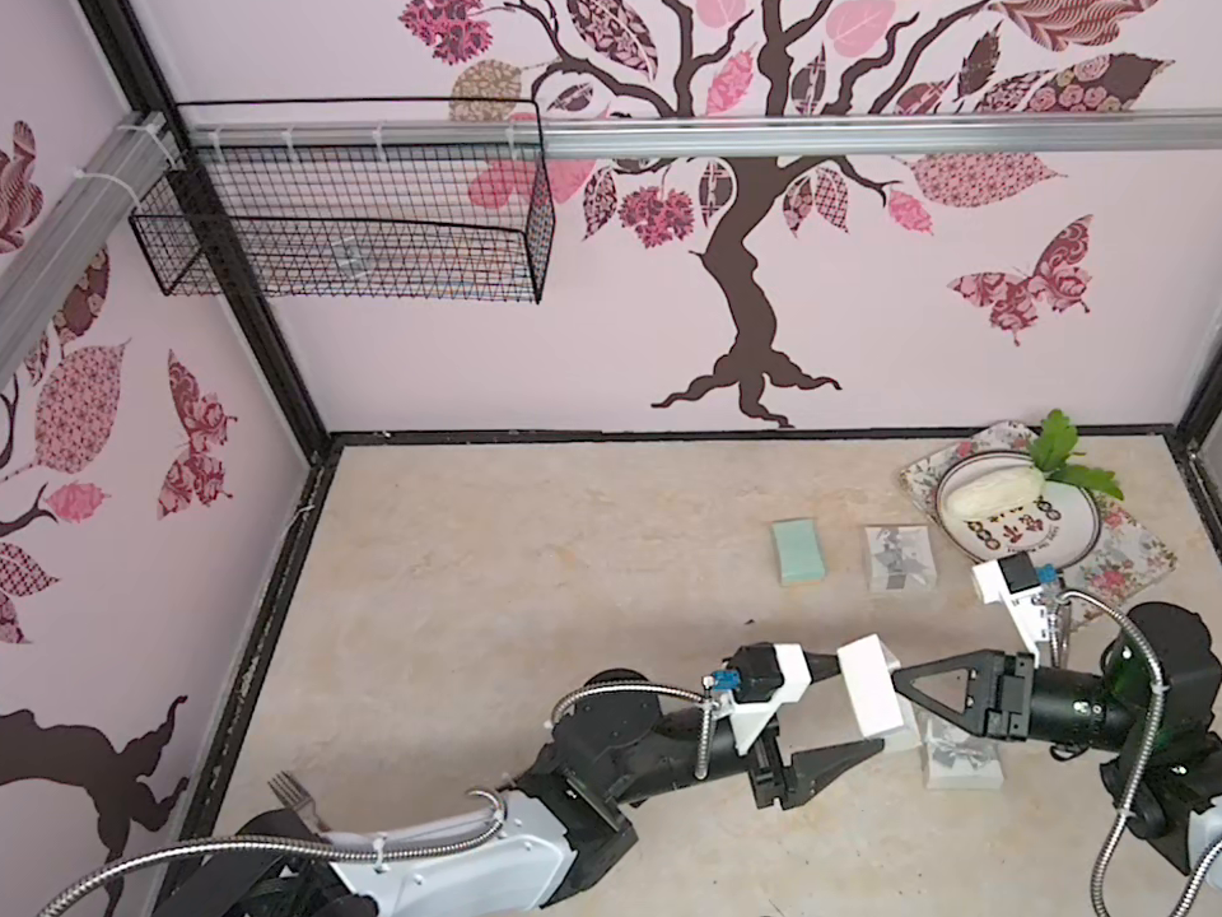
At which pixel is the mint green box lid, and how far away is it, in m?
(798, 557), 1.074 m
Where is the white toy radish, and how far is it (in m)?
(1053, 454), 1.161 m
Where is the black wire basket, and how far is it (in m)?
(387, 200), 0.969 m
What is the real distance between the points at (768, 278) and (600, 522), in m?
0.362
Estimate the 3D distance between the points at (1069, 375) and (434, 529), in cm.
84.2
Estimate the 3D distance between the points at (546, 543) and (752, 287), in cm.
39.9
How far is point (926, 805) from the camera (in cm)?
91.0
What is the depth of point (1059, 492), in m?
1.144
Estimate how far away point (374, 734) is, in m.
0.970
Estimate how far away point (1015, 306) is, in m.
1.153
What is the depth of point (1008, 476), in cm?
111.7
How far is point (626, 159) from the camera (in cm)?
98.6
